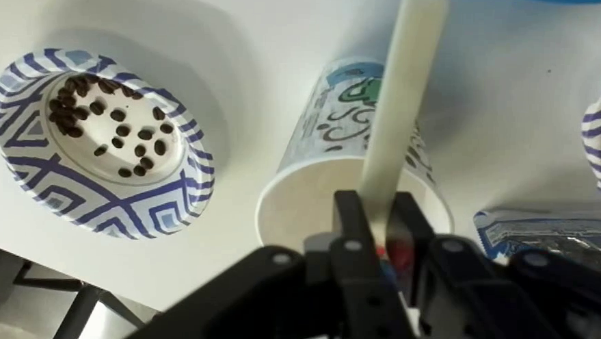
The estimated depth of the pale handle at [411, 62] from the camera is 14 centimeters.
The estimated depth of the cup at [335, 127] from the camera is 22 centimeters.
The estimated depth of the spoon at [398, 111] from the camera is 15 centimeters.
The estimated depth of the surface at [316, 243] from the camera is 15 centimeters.
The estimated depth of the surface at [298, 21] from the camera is 28 centimeters.
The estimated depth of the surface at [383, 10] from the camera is 27 centimeters.
